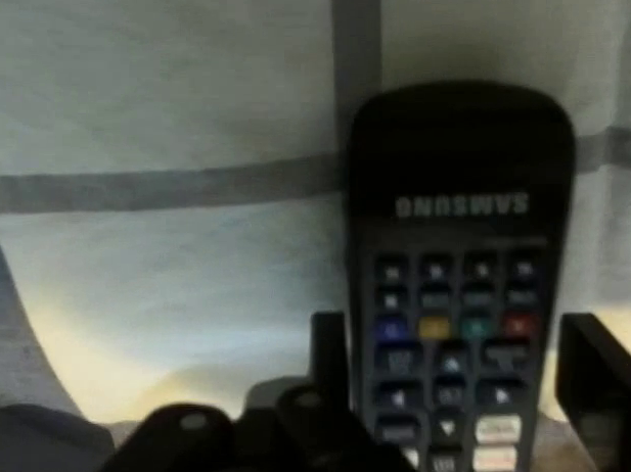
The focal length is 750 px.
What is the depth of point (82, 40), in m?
0.141
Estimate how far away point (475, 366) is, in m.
0.170
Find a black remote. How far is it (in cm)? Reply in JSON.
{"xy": [461, 154], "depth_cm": 14.3}
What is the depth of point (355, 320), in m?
0.164
